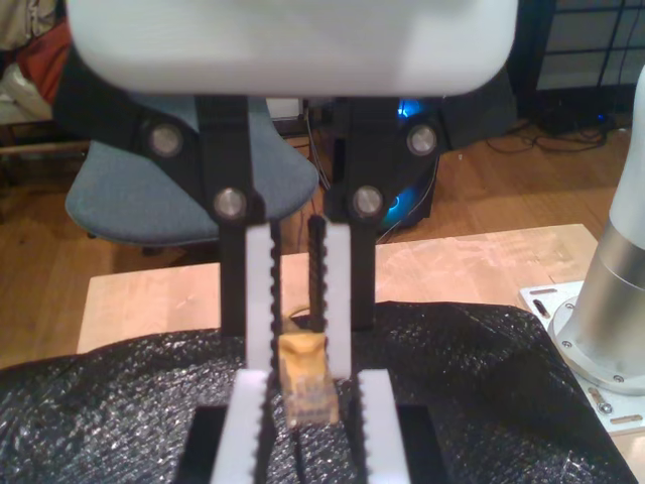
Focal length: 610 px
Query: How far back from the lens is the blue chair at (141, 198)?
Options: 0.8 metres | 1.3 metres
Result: 1.3 metres
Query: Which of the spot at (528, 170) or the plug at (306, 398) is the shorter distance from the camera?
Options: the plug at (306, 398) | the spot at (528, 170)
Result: the plug at (306, 398)
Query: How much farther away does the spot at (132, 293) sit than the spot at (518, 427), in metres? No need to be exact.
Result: 0.2 metres
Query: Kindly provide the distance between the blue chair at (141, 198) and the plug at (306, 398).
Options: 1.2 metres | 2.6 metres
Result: 1.2 metres
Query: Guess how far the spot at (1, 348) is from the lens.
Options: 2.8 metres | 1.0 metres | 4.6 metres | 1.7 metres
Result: 1.7 metres
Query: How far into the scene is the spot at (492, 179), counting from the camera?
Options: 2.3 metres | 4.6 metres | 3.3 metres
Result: 2.3 metres
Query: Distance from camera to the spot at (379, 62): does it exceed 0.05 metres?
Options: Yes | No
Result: Yes
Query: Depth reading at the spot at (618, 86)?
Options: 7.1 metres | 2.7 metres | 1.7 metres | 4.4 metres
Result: 2.7 metres
